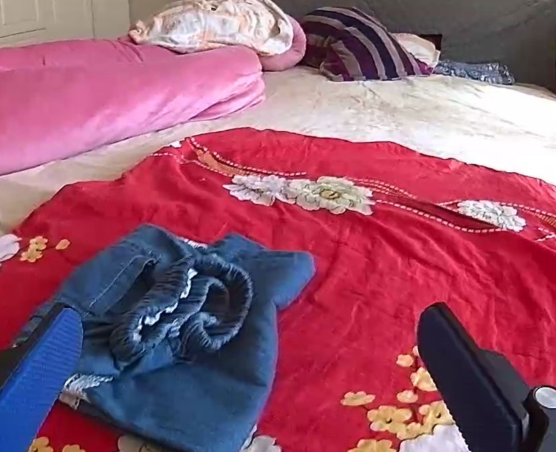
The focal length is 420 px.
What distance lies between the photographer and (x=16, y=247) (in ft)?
1.424

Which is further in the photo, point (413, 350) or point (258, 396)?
point (413, 350)

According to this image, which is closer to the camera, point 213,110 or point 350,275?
point 350,275

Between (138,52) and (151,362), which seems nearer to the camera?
(151,362)

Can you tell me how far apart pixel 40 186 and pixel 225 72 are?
1.875 feet

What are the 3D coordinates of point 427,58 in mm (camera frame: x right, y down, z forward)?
(690, -743, 1697)

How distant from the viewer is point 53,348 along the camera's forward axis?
0.297 ft

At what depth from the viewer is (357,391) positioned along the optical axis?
0.290 m

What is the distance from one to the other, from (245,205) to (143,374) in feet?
0.926

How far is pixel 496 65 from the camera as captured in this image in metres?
1.688

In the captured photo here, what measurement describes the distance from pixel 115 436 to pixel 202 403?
6.8 centimetres

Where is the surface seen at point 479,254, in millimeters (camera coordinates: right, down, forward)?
(233, 35, 440)

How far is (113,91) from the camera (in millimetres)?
791

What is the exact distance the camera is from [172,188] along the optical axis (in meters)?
0.561

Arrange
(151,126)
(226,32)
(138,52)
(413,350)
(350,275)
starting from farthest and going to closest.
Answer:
(226,32)
(138,52)
(151,126)
(350,275)
(413,350)

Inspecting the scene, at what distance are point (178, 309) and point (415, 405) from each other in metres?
0.190

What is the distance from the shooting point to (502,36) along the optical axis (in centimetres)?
165.3

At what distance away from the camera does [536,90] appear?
1.450m

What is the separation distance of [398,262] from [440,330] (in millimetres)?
340

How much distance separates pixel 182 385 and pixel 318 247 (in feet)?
0.739

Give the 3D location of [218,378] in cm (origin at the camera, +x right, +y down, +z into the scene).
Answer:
(-4.1, 10.9, 28.3)

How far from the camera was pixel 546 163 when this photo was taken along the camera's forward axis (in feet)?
2.382

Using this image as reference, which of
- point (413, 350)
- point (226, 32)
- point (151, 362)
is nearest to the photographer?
point (151, 362)
